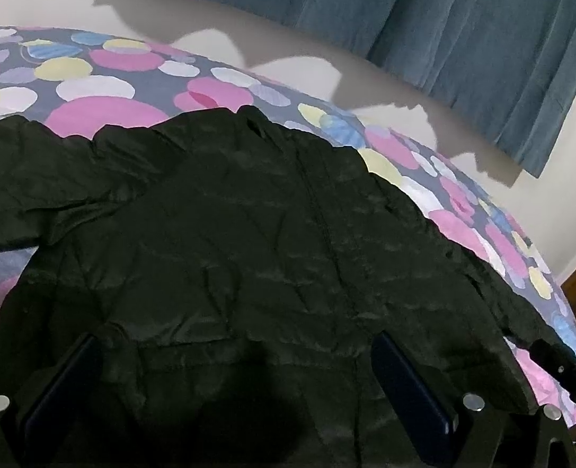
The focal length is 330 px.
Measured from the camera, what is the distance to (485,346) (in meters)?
0.319

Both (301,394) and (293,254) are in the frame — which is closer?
(301,394)

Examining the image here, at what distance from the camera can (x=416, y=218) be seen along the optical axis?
1.517 ft

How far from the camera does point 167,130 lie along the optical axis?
1.126ft

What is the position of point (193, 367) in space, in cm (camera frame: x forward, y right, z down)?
(15.2, -4.6, 6.8)

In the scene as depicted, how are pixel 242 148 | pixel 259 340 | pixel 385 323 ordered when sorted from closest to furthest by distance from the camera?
pixel 259 340 → pixel 385 323 → pixel 242 148

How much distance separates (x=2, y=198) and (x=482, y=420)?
0.283 metres

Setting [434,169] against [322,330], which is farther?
[434,169]

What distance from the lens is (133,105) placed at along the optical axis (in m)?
0.395

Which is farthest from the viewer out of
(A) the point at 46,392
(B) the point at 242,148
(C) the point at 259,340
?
(B) the point at 242,148

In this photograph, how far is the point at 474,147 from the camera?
1021 millimetres

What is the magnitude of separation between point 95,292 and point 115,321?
0.99 inches

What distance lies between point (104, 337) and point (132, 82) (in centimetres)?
44.3

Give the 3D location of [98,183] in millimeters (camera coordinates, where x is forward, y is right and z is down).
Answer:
(225, -147, -42)

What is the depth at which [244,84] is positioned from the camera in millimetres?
598

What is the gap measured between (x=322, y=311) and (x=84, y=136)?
29.1cm

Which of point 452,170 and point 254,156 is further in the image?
point 452,170

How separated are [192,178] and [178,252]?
0.335ft

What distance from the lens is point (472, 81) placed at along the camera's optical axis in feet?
2.561

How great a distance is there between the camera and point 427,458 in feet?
0.225

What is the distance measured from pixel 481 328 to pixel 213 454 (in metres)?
0.352

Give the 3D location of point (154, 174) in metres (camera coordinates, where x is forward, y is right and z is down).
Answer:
(0.276, -0.119, -0.055)

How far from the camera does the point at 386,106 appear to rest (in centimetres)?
89.7
